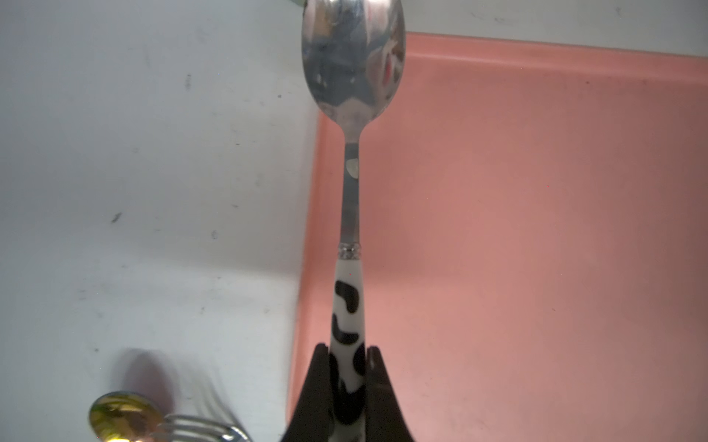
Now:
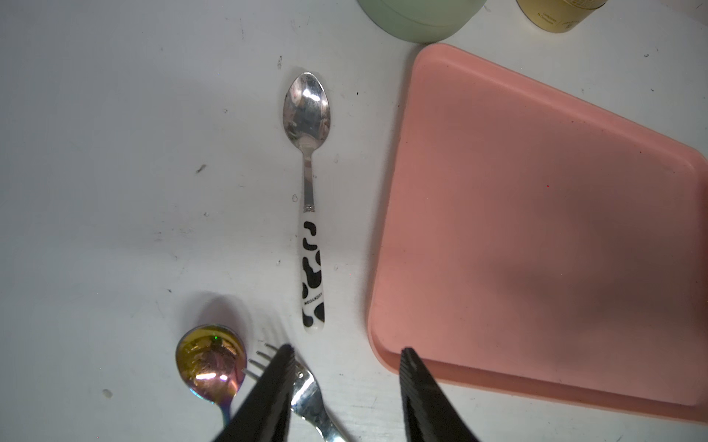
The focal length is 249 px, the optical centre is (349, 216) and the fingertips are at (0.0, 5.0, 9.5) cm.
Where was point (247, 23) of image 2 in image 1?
[151, 44]
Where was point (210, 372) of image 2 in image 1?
[124, 439]
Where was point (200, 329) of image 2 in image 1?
[107, 398]
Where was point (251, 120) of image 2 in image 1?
[164, 154]
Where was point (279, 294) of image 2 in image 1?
[205, 344]
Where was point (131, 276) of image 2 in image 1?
[59, 337]
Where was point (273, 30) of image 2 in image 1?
[179, 45]
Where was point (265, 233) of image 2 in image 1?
[186, 279]
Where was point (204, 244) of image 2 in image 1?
[125, 298]
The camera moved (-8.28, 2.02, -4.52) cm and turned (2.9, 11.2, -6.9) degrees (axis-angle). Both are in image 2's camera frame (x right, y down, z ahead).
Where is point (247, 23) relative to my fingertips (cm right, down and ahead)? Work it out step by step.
Same point in image 1: (151, 44)
Lens distortion: small
Without the rotation = (151, 44) rotated by (-2.9, -11.2, 6.9) degrees = (94, 3)
Shift in x = 94 - 247 = -153 px
Pixels from centre = 94 - 349 = -255 px
Depth = (focal length × move right - pixels from centre × move ahead) / shift = (249 × (-8.28) - (-255) × (-4.52)) / (-153) = (-2061.72 - 1152.6) / (-153) = -3214.32 / (-153) = 21.0 cm
Right of the camera ≈ -8.7 cm
Down from the camera ≈ -15.3 cm
From the fingertips = (right, down, depth) - fingertips = (-8.7, -15.3, 21.0) - (0.0, 5.0, 9.5) = (-8.7, -20.3, 11.5) cm
Between the fingers? no
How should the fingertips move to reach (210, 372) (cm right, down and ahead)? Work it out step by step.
Same point in image 1: (124, 439)
Lens distortion: small
Without the rotation = (124, 439) rotated by (-2.9, -11.2, 6.9) degrees = (-41, 486)
Shift in x = -41 - 210 = -251 px
Pixels from centre = -41 - 349 = -390 px
Depth = (focal length × move right - pixels from centre × move ahead) / shift = (249 × (-8.28) - (-390) × (-4.52)) / (-251) = (-2061.72 - 1762.8) / (-251) = -3824.52 / (-251) = 15.2 cm
Right of the camera ≈ -8.5 cm
Down from the camera ≈ 9.0 cm
From the fingertips = (right, down, depth) - fingertips = (-8.5, 9.0, 15.2) - (0.0, 5.0, 9.5) = (-8.5, 4.0, 5.7) cm
Between the fingers? no
